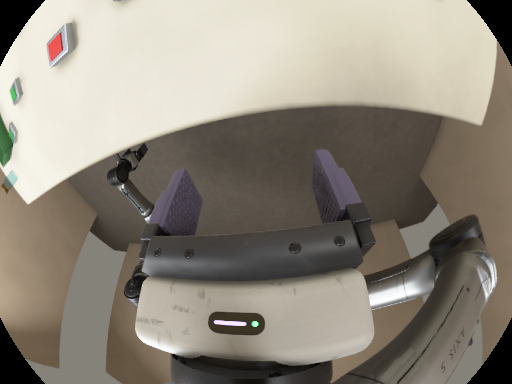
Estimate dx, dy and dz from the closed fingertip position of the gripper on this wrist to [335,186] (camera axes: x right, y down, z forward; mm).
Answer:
(47, 8, -44)

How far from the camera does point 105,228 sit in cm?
192.9

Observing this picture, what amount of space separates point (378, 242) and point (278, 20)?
7.325 feet

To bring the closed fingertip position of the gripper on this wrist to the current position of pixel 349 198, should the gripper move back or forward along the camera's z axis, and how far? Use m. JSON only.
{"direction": "back", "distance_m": 0.052}

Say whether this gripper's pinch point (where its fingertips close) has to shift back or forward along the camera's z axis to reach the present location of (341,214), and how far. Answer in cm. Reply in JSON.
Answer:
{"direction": "back", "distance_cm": 5.1}

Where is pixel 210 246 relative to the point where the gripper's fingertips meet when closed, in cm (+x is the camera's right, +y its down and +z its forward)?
(-1.5, 3.4, -6.4)

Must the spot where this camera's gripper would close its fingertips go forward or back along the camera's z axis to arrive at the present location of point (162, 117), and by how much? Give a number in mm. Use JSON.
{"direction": "forward", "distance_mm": 42}

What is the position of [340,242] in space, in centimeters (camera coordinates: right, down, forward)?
(3.2, 1.9, 5.8)

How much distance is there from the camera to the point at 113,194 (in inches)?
53.46

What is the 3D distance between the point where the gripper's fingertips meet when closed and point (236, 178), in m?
1.124

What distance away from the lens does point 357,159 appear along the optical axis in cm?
110.4

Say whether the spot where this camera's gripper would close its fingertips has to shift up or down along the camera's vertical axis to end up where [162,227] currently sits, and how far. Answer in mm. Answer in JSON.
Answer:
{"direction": "down", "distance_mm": 32}

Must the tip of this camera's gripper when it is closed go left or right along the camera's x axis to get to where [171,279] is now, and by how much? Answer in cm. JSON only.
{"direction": "left", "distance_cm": 3.2}

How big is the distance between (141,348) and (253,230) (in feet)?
6.878

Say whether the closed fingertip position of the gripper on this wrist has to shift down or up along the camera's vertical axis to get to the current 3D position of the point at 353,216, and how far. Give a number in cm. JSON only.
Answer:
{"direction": "down", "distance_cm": 2.3}

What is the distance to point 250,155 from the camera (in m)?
1.097

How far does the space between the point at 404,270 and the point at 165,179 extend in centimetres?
143.8

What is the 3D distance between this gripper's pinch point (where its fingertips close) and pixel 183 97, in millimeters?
123

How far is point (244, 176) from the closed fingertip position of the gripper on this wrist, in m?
1.107

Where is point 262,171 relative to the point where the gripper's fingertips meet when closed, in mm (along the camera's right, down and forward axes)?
(49, -132, 1067)
